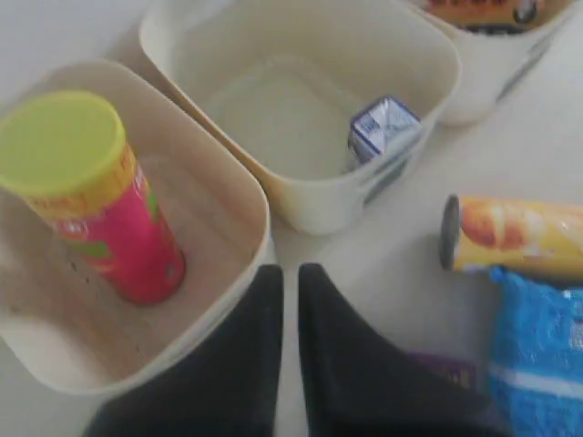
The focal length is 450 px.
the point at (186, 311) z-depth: 40.1 centimeters
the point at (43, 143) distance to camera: 24.5 centimeters
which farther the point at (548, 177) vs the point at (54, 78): the point at (548, 177)
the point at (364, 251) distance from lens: 42.6 centimeters
